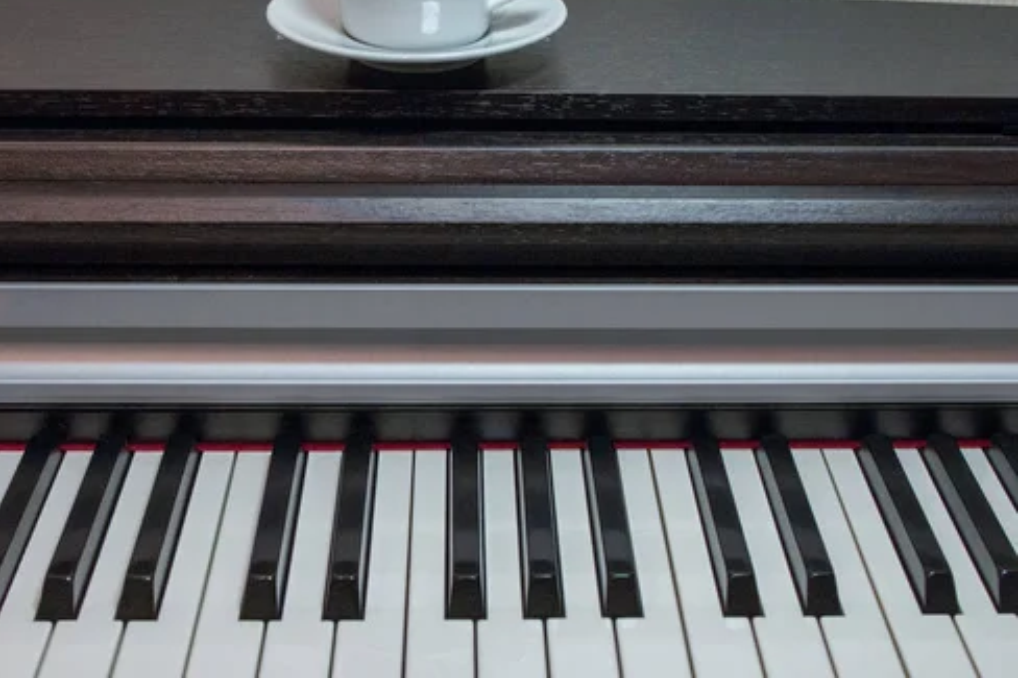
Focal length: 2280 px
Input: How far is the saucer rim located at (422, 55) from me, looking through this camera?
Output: 1.008 m
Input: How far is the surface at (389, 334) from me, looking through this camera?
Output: 1.057 m
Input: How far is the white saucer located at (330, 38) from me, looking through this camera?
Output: 1.033 m
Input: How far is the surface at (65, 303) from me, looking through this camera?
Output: 1.045 m
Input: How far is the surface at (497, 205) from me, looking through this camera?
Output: 1.023 m
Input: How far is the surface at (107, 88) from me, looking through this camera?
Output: 1.036 m
